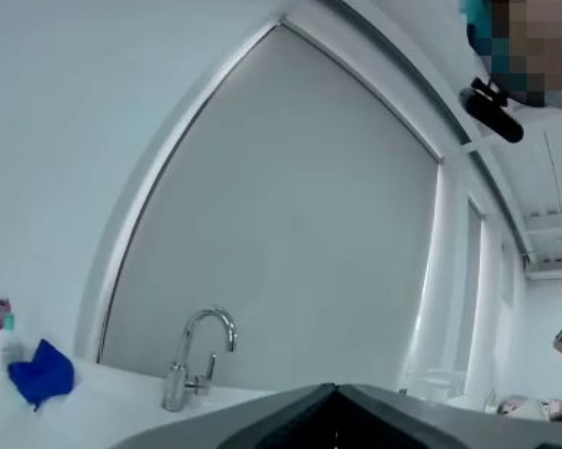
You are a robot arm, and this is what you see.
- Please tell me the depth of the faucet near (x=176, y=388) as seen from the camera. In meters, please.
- 0.401 m.
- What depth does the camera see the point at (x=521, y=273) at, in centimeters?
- 199.9 cm.
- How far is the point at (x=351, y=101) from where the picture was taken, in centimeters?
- 126.5 cm.
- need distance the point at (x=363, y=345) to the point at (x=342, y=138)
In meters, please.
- 1.086 m.
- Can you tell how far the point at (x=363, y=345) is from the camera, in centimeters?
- 92.3 cm.
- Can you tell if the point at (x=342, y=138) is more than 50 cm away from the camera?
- Yes.
